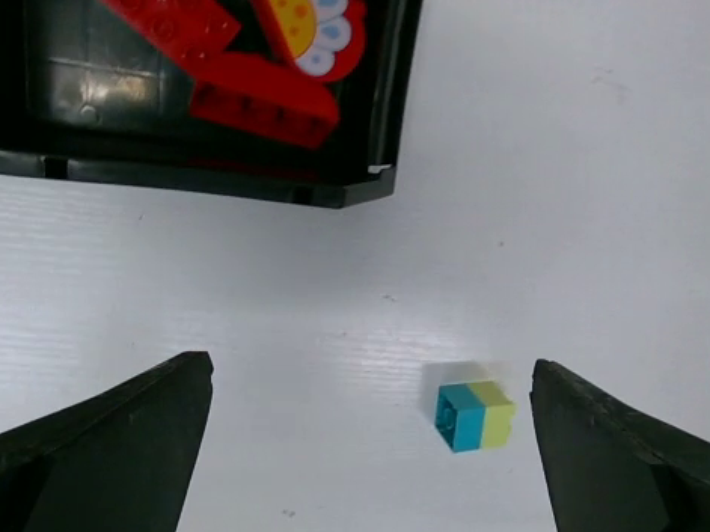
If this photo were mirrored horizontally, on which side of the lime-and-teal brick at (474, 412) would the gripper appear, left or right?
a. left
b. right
b. right
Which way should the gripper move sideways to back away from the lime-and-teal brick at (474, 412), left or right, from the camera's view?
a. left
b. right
a. left
